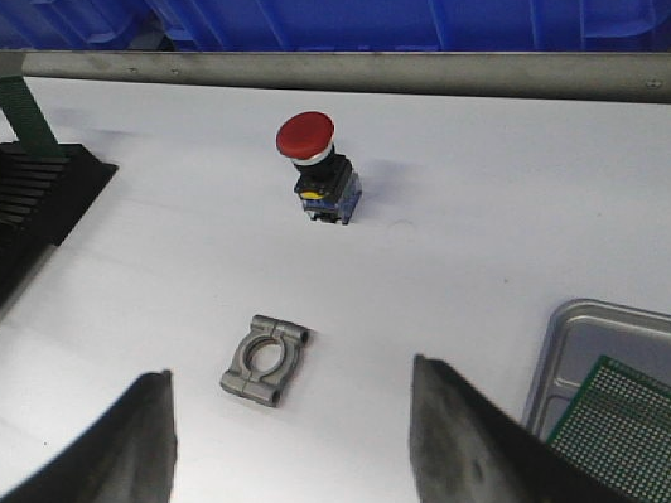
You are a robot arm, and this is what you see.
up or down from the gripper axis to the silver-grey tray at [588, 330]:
down
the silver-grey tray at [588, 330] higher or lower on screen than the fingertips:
higher
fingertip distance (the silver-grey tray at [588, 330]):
10.5 in
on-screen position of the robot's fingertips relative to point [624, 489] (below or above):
above
